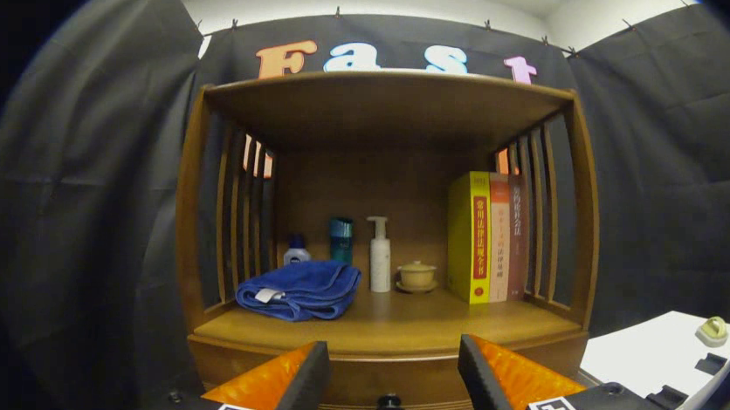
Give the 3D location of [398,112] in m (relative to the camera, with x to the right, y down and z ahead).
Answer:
(0.057, -0.195, 0.493)

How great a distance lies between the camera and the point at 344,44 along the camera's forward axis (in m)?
1.237

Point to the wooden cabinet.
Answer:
(385, 316)

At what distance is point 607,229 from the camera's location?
3.327 ft

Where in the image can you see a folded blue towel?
(299,290)

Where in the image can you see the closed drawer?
(390, 394)

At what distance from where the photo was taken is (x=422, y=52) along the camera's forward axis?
1247 millimetres

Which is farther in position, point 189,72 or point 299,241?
point 189,72

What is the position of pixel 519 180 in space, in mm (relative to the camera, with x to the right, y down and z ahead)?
(315, -65, 525)

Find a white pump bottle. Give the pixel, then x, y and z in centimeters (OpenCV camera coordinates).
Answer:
(380, 255), at (3.4, 13.0, 63.8)

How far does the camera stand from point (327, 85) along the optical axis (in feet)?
1.323

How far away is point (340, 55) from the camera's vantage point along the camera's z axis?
1.226m

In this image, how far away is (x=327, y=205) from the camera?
0.692m

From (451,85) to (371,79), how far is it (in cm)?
11.8

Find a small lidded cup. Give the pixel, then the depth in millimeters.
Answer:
(417, 276), 607 millimeters

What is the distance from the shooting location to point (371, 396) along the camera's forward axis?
275 millimetres

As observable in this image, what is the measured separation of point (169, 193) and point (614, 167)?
2.000 metres

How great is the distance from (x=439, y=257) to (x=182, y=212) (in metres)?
0.569

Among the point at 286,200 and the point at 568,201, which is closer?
the point at 286,200

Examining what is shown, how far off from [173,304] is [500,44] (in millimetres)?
2170

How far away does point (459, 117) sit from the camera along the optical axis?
496mm

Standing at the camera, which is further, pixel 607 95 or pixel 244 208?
pixel 607 95
